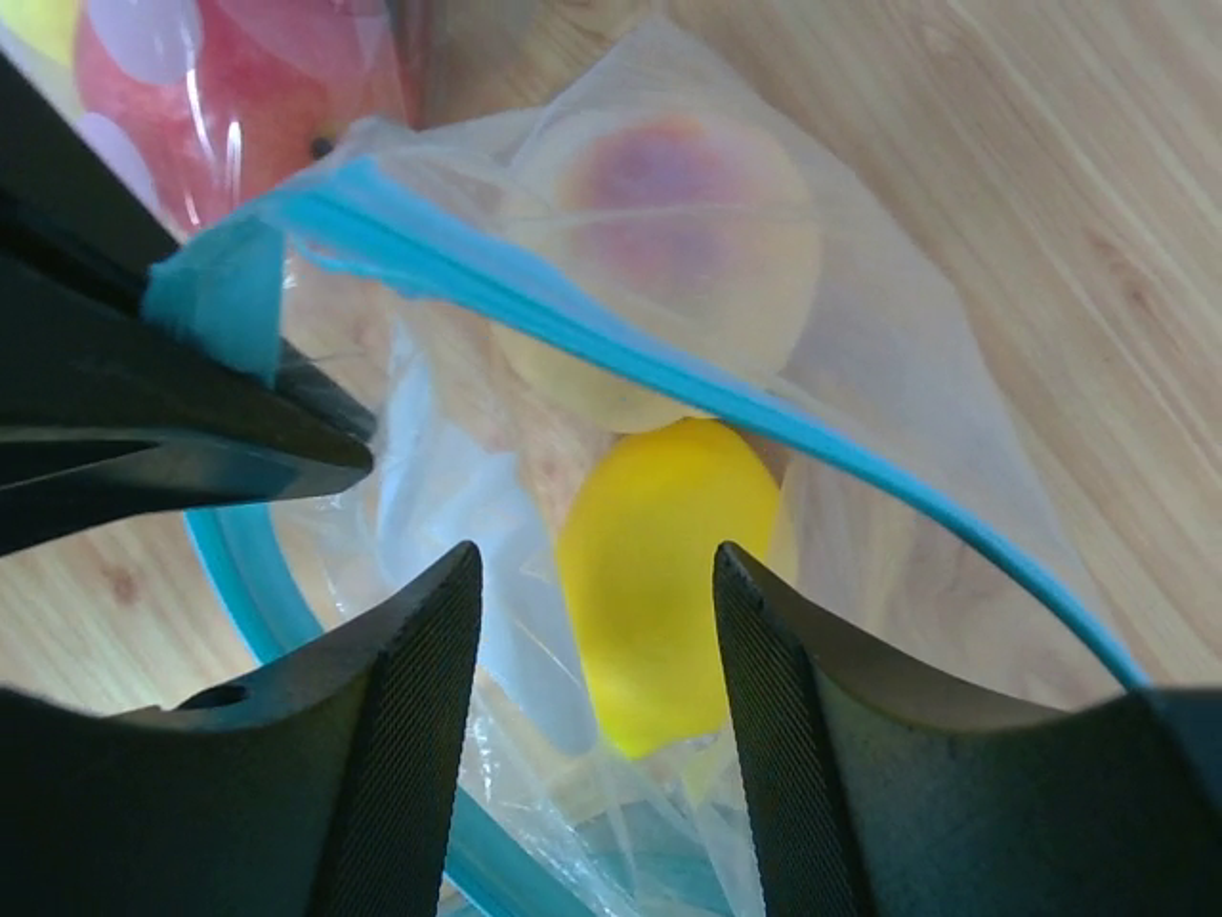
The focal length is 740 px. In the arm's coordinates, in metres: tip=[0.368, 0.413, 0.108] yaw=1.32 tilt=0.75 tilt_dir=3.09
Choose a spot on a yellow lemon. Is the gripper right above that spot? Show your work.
Yellow lemon: pixel (680, 488)
Spot straight below the gripper: (626, 518)
Gap right in the image: about 0.013 m
Gap up in the image: about 0.007 m
Image right, in the arm's axes = (cos(yaw), sin(yaw)) = (cos(1.32), sin(1.32)) = (0.248, 0.969)
Image up, in the arm's axes = (-sin(yaw), cos(yaw)) = (-0.969, 0.248)
Move = gap right * image right + gap up * image up = 0.013 * (0.248, 0.969) + 0.007 * (-0.969, 0.248) = (-0.004, 0.014) m
New position = tip + move = (0.368, 0.413) + (-0.004, 0.014) = (0.364, 0.427) m
Distance to move = sqrt((-0.004)^2 + 0.014^2) = 0.015 m
Lined up (within 0.02 m)? 0.015 < 0.02, so yes
